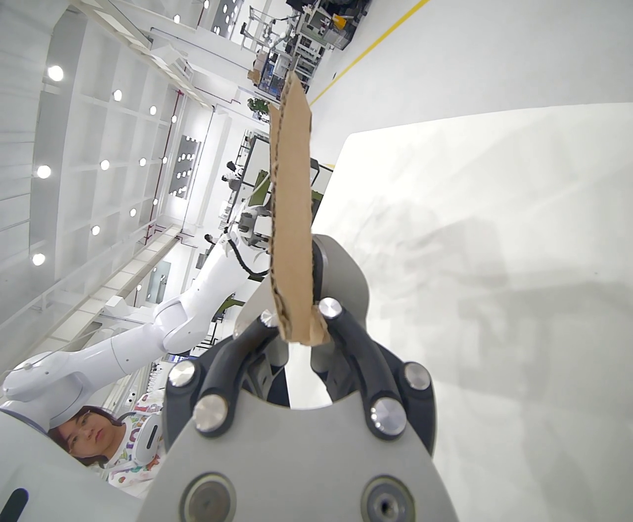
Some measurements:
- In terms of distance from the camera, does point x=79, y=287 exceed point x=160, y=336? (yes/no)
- Yes
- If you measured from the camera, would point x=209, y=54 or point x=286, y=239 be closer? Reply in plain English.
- Depth-wise, of point x=209, y=54 and point x=286, y=239, the nearer is point x=286, y=239.
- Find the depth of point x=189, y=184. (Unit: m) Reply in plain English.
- In camera coordinates, point x=189, y=184 has a depth of 5.49m.
